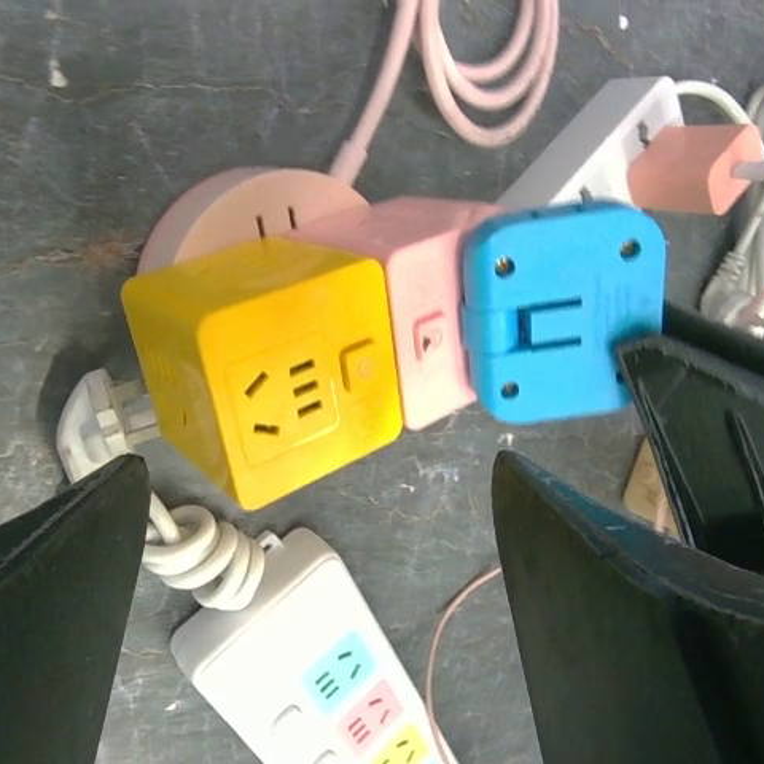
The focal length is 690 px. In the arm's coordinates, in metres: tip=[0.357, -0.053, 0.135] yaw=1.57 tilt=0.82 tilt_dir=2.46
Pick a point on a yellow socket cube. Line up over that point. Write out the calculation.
Yellow socket cube: pixel (269, 376)
Spot straight below the gripper: (235, 422)
Offset right in the picture: about 0.010 m
Offset up in the picture: about 0.011 m
Picture right, in the arm's axes = (cos(yaw), sin(yaw)) = (cos(1.57), sin(1.57)) = (0.001, 1.000)
Picture up, in the arm's axes = (-sin(yaw), cos(yaw)) = (-1.000, 0.001)
Move = offset right * picture right + offset up * picture up = 0.010 * (0.001, 1.000) + 0.011 * (-1.000, 0.001) = (-0.011, 0.010) m
Target = tip + move = (0.357, -0.053) + (-0.011, 0.010) = (0.346, -0.043) m
Length of the move = sqrt((-0.011)^2 + 0.010^2) = 0.015 m
Lined up to begin with (within 0.02 m)? 0.015 < 0.02, so yes
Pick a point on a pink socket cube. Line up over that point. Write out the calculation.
Pink socket cube: pixel (420, 327)
Spot straight below the gripper: (235, 422)
Offset right in the picture: about 0.061 m
Offset up in the picture: about 0.019 m
Picture right, in the arm's axes = (cos(yaw), sin(yaw)) = (cos(1.57), sin(1.57)) = (0.001, 1.000)
Picture up, in the arm's axes = (-sin(yaw), cos(yaw)) = (-1.000, 0.001)
Move = offset right * picture right + offset up * picture up = 0.061 * (0.001, 1.000) + 0.019 * (-1.000, 0.001) = (-0.019, 0.061) m
Target = tip + move = (0.357, -0.053) + (-0.019, 0.061) = (0.338, 0.008) m
Length of the move = sqrt((-0.019)^2 + 0.061^2) = 0.064 m
Lined up to begin with (within 0.02 m)? 0.064 >= 0.02, so no
